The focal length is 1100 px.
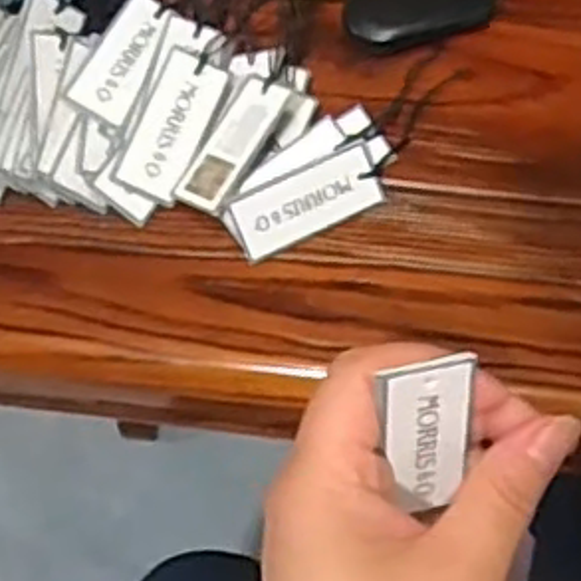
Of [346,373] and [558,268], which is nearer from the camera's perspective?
[346,373]

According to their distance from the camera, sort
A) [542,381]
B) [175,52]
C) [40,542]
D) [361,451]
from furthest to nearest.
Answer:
[40,542] → [175,52] → [542,381] → [361,451]

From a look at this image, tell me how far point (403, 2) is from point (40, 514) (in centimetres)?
84.5

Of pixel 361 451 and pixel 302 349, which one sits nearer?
pixel 361 451

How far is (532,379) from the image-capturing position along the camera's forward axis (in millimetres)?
393

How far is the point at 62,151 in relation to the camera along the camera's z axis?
0.428m

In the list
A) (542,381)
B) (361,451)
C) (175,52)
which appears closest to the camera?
(361,451)

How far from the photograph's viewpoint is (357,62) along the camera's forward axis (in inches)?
17.93

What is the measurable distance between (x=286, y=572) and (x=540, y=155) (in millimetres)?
219

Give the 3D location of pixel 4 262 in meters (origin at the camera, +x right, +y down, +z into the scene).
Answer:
(-0.111, -0.011, 0.436)

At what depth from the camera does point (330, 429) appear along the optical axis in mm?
282

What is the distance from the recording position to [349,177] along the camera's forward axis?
0.419 metres

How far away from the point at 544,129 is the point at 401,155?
0.195 feet

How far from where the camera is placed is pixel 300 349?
408 mm

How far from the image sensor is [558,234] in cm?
41.5

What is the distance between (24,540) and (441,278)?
2.802 ft

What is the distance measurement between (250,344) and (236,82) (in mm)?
106

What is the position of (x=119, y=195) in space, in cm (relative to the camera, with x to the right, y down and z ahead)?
(-6.5, -3.7, 42.7)

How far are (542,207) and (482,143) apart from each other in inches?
1.44

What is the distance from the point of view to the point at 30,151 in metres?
0.428

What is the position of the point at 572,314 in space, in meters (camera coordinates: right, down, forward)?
(0.103, 0.009, 0.399)

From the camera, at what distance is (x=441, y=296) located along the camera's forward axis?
1.344 ft

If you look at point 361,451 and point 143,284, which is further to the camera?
point 143,284
